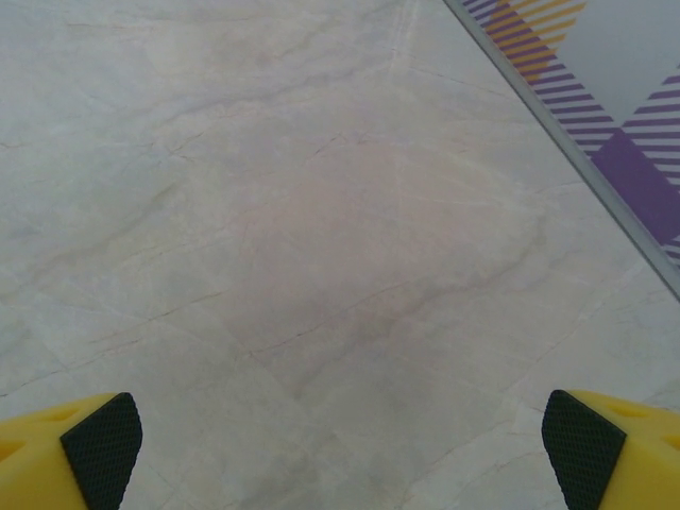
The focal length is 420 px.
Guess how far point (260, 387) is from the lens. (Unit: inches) 7.1 in
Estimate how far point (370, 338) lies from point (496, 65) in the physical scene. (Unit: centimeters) 23.7 cm
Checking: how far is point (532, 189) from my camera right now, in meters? 0.253 m
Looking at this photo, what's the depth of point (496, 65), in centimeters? 30.9 cm
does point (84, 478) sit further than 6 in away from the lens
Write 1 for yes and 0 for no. 0
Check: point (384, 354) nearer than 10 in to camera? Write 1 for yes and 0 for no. 1
